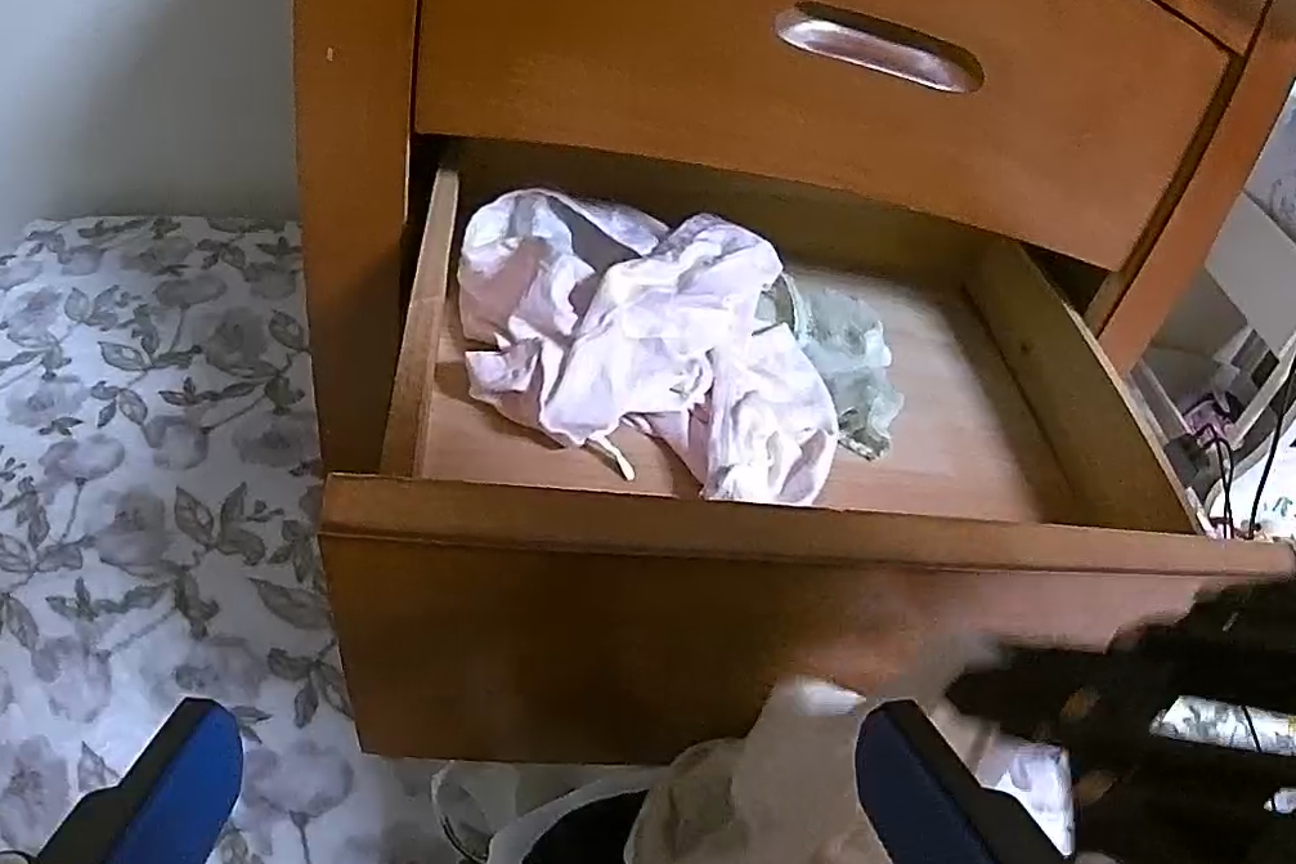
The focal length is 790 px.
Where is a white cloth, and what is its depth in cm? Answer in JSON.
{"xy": [608, 314], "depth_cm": 33.3}
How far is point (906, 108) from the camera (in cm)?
28.7
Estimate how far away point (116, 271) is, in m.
0.645
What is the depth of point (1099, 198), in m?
0.309
